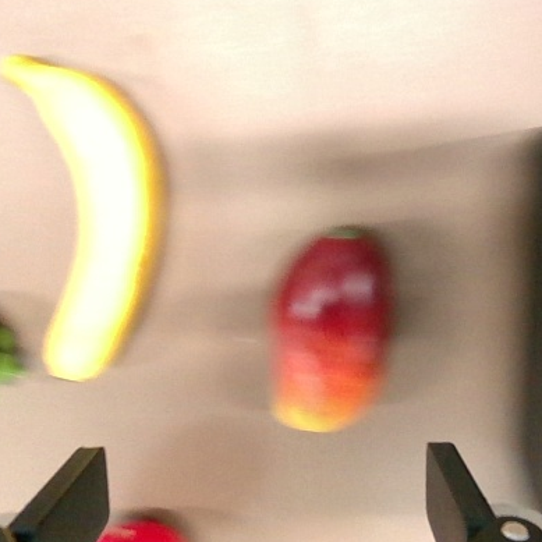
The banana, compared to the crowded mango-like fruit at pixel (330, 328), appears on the left side in the image.
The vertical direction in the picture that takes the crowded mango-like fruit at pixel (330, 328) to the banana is up.
